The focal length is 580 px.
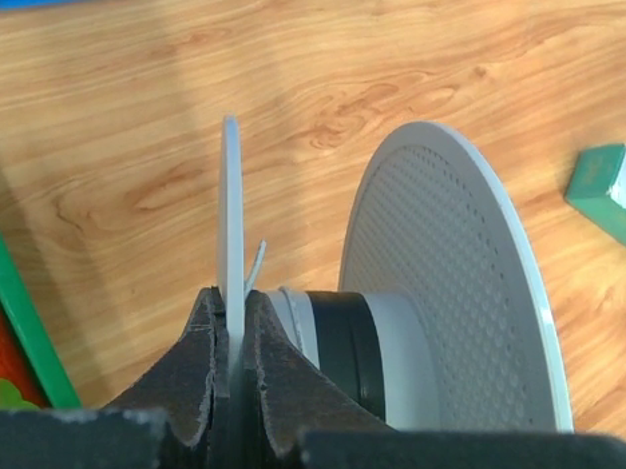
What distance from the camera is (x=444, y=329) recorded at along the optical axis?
0.17 metres

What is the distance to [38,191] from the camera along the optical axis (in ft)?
1.00

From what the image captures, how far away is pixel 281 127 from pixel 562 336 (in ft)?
0.98

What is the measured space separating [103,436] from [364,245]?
196 mm

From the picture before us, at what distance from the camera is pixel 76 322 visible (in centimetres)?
31.4

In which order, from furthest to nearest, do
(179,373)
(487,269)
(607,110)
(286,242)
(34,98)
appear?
1. (607,110)
2. (286,242)
3. (34,98)
4. (487,269)
5. (179,373)

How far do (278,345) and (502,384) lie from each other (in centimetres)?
6.0

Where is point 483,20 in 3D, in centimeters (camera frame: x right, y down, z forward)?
(13.0, -16.6, 46.4)

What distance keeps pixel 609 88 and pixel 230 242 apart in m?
0.51

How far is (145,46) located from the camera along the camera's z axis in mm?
334

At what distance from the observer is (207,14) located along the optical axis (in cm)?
35.4

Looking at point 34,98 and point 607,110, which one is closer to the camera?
point 34,98

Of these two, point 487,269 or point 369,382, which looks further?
point 369,382

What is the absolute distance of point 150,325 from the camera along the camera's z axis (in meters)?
0.33

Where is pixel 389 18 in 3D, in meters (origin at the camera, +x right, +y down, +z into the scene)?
(0.053, -0.155, 0.421)

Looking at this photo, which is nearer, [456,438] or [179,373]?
[456,438]

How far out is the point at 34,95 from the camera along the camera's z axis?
30.4 cm

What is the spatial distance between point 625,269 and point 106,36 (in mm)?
471

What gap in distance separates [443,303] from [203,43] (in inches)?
9.97

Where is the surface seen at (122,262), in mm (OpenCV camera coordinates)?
(-111, 16, 327)

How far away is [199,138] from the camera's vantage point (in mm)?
351

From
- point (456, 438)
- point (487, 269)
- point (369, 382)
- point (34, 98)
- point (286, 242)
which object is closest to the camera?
point (456, 438)

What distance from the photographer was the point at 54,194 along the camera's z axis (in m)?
0.31
